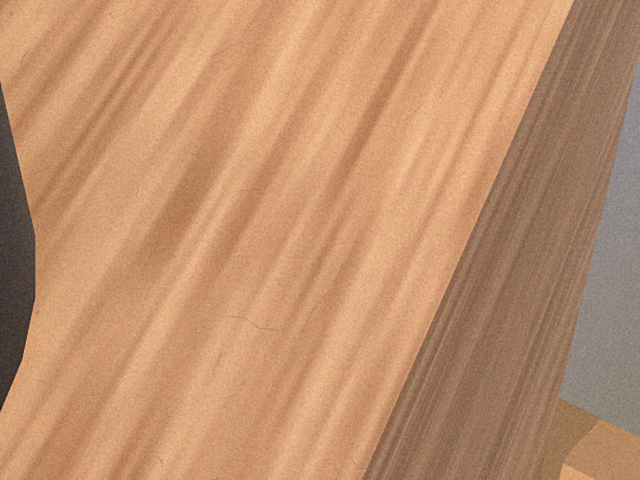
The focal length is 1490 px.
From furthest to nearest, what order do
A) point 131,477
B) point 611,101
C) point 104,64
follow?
1. point 611,101
2. point 104,64
3. point 131,477

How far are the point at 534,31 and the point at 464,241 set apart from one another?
0.060 metres

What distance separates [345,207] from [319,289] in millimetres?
21

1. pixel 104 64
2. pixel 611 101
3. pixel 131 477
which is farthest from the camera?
pixel 611 101

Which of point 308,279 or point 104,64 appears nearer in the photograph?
point 308,279

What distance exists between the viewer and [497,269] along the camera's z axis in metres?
0.353

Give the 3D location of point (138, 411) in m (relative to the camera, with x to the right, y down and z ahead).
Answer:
(-0.033, 0.031, 0.271)

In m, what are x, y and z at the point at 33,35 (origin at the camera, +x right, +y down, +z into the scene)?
(-0.063, -0.045, 0.328)

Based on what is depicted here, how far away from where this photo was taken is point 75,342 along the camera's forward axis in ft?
0.919

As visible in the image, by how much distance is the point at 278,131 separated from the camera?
31.1 centimetres

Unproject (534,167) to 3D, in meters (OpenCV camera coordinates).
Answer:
(0.052, -0.018, 0.360)

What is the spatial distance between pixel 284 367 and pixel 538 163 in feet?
0.378

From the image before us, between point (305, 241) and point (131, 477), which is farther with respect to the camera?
point (305, 241)

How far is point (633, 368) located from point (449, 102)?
57.72 inches

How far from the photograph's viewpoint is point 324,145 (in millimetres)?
308

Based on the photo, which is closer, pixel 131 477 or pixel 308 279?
pixel 131 477

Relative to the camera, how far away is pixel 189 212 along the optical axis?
298mm

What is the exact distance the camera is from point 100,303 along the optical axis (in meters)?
0.285

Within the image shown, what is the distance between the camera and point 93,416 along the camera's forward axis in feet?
0.887

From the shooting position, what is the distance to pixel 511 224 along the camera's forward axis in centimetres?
35.2

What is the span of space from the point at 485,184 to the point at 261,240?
0.047 metres

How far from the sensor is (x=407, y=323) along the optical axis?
28.2 cm

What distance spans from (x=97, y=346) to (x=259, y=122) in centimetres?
6.2
